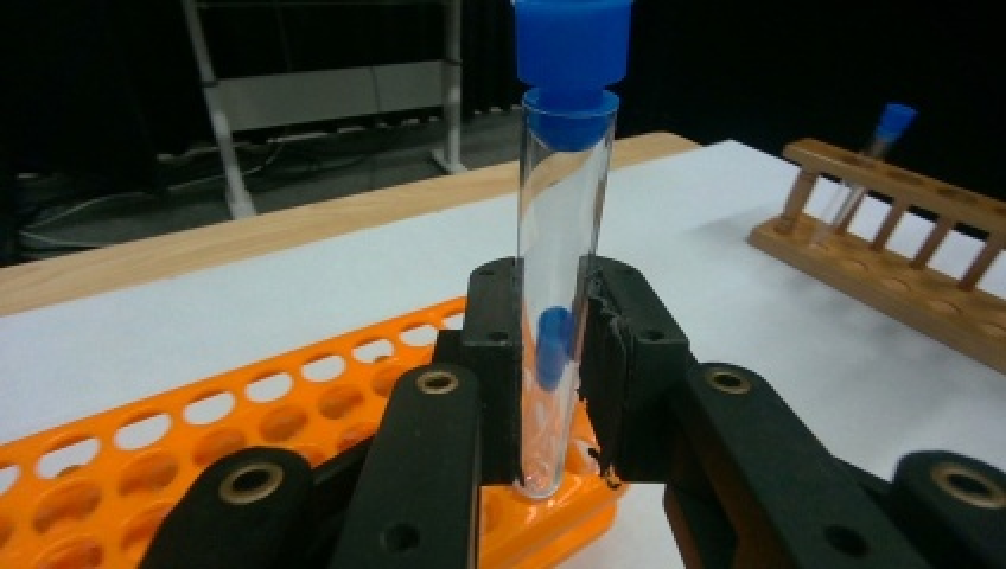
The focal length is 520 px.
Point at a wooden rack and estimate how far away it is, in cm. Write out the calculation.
Location: (940, 302)
Edge pixels: (872, 304), (934, 181)
Apparent size = sqrt((934 - 872)^2 + (304 - 181)^2) = 138 px
Physical size: about 8.8 cm
Depth = focal length * physical size / apparent size = 520 * 8.8 / 138 = 33.2 cm
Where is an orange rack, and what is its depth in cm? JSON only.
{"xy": [96, 475], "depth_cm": 17.3}
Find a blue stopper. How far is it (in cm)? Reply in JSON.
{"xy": [554, 349], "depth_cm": 8.5}
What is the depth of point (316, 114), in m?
1.613
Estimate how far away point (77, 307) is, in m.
0.309
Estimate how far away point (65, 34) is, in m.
1.202
